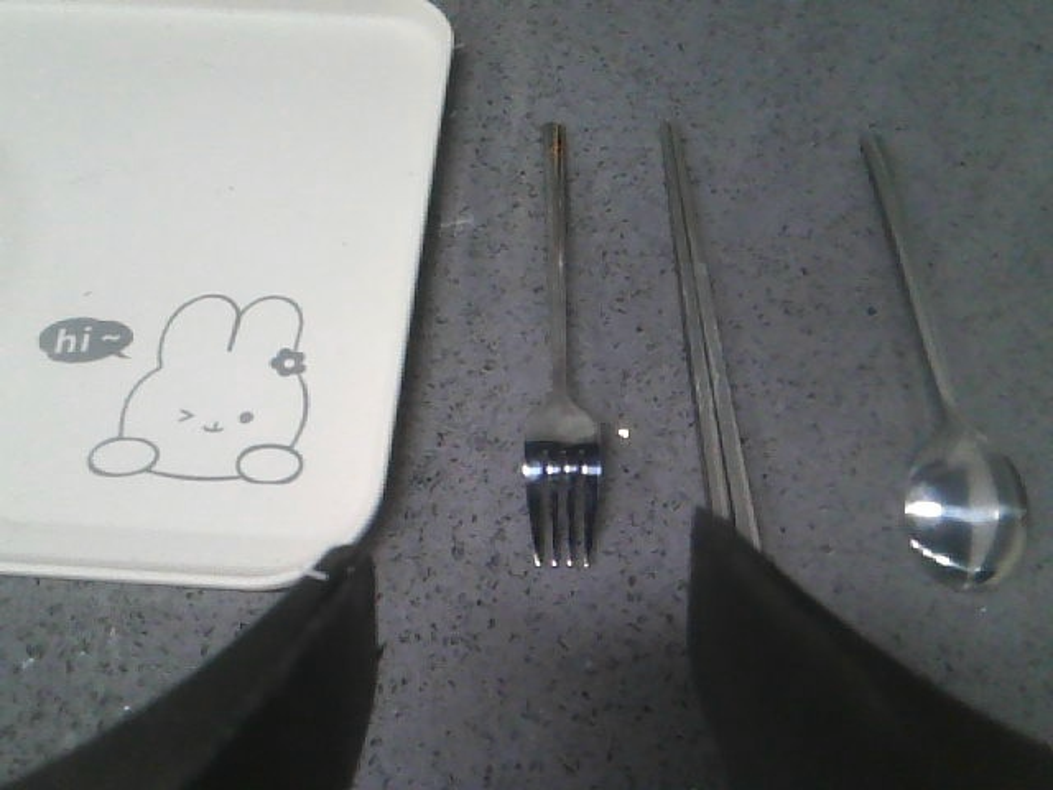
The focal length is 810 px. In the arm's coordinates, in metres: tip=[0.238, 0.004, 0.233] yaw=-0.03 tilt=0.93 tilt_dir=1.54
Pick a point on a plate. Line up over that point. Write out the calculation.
Plate: pixel (218, 165)
Going straight down, the gripper lands at: (543, 740)
Offset right in the image ≈ -0.124 m
Offset up in the image ≈ 0.211 m
Image right, in the arm's axes = (cos(yaw), sin(yaw)) = (cos(-0.03), sin(-0.03)) = (1.000, -0.030)
Image up, in the arm's axes = (-sin(yaw), cos(yaw)) = (0.030, 1.000)
Move = offset right * image right + offset up * image up = -0.124 * (1.000, -0.030) + 0.211 * (0.030, 1.000) = (-0.118, 0.215) m
New position = tip + move = (0.238, 0.004) + (-0.118, 0.215) = (0.120, 0.219) m
Length of the move = sqrt((-0.118)^2 + 0.215^2) = 0.245 m
Already lined up (within 0.02 m)? 0.245 >= 0.02, so no
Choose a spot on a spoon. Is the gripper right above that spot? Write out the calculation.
Spoon: pixel (966, 501)
Going straight down, the gripper lands at: (543, 740)
Offset right in the image ≈ 0.132 m
Offset up in the image ≈ 0.066 m
Image right, in the arm's axes = (cos(yaw), sin(yaw)) = (cos(-0.03), sin(-0.03)) = (1.000, -0.030)
Image up, in the arm's axes = (-sin(yaw), cos(yaw)) = (0.030, 1.000)
Move = offset right * image right + offset up * image up = 0.132 * (1.000, -0.030) + 0.066 * (0.030, 1.000) = (0.134, 0.062) m
New position = tip + move = (0.238, 0.004) + (0.134, 0.062) = (0.372, 0.066) m
Length of the move = sqrt(0.134^2 + 0.062^2) = 0.148 m
Lined up (within 0.02 m)? 0.148 >= 0.02, so no
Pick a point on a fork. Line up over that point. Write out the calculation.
Fork: pixel (561, 448)
Going straight down, the gripper lands at: (543, 740)
Offset right in the image ≈ 0.009 m
Offset up in the image ≈ 0.083 m
Image right, in the arm's axes = (cos(yaw), sin(yaw)) = (cos(-0.03), sin(-0.03)) = (1.000, -0.030)
Image up, in the arm's axes = (-sin(yaw), cos(yaw)) = (0.030, 1.000)
Move = offset right * image right + offset up * image up = 0.009 * (1.000, -0.030) + 0.083 * (0.030, 1.000) = (0.011, 0.083) m
New position = tip + move = (0.238, 0.004) + (0.011, 0.083) = (0.249, 0.087) m
Length of the move = sqrt(0.011^2 + 0.083^2) = 0.084 m
Already lined up (within 0.02 m)? 0.084 >= 0.02, so no
